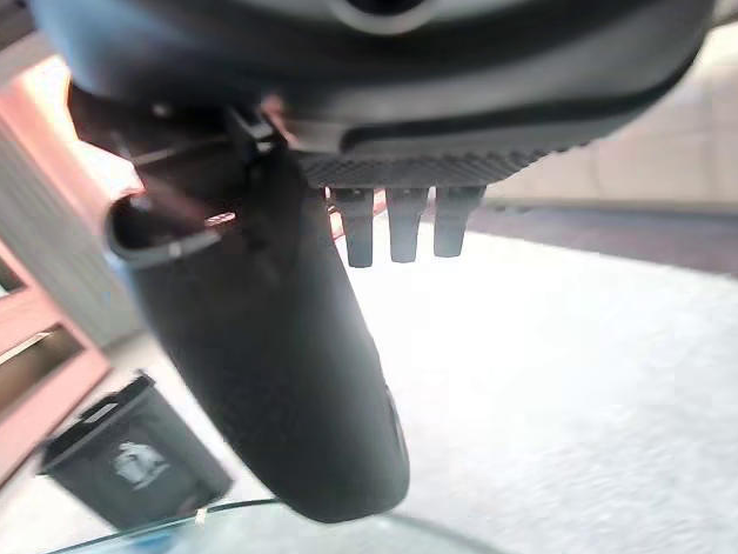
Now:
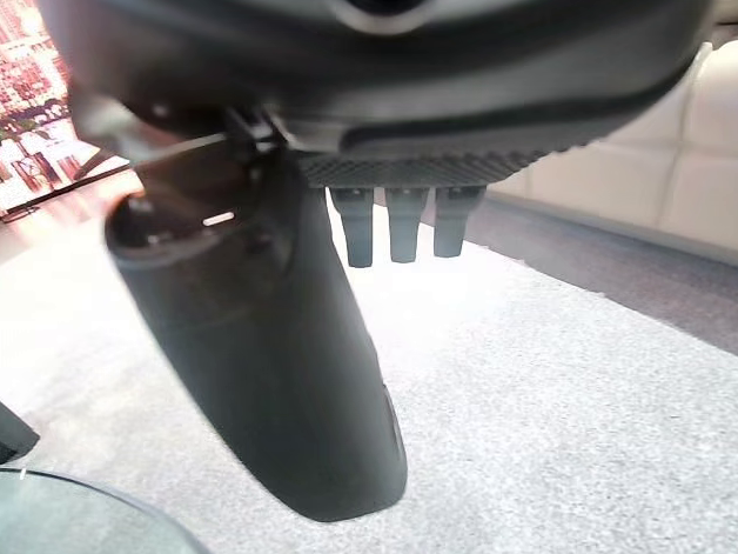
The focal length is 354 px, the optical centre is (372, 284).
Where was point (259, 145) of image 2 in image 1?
on the gripper
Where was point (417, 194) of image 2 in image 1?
on the gripper
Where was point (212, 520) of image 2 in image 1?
out of view
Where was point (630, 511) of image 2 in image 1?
out of view
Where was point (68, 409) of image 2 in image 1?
hidden
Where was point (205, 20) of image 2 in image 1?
on the gripper
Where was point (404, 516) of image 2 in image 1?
out of view
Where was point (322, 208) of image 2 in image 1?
on the gripper
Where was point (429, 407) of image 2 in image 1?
[662, 450]
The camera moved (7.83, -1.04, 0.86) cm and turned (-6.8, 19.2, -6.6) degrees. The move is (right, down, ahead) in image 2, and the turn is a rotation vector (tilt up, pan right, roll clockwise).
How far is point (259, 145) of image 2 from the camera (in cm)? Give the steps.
Same point in image 1: it moves with the camera, so can't triangulate
Depth by eye ~ 5.7 cm
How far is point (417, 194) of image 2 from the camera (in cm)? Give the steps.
Same point in image 1: it moves with the camera, so can't triangulate
Depth by eye ~ 11.0 cm
